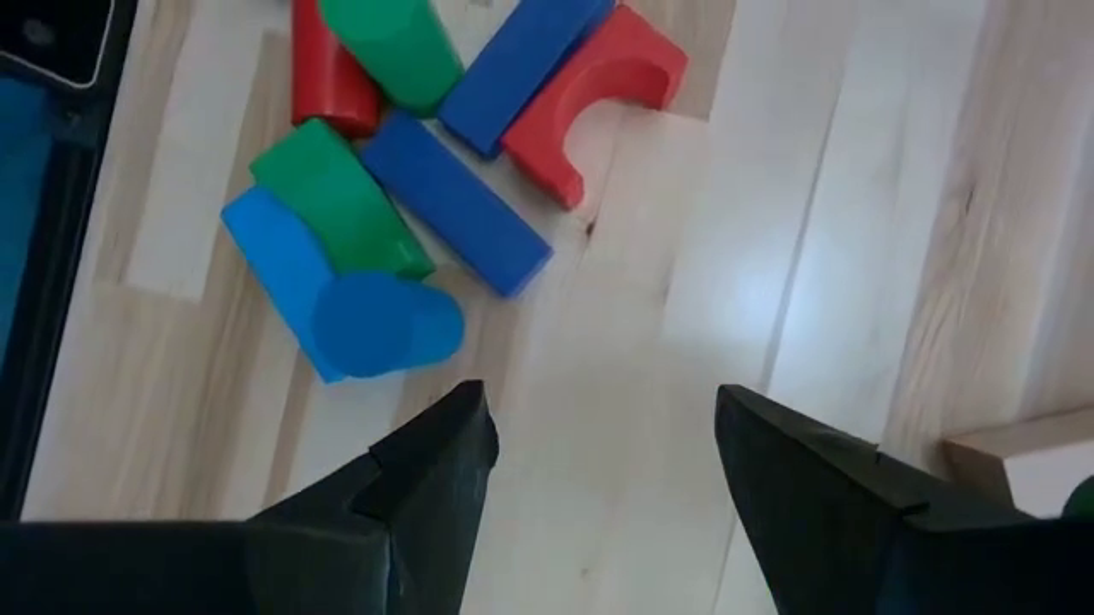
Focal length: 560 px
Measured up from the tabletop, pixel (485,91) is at 1.5 cm.
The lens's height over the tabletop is 20.8 cm.
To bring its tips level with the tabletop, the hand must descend 9.8 cm.
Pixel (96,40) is 1.6 cm above the tabletop.
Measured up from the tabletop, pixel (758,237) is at 0.0 cm.
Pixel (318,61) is 2.7 cm above the tabletop.
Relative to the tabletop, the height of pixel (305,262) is 1.5 cm.
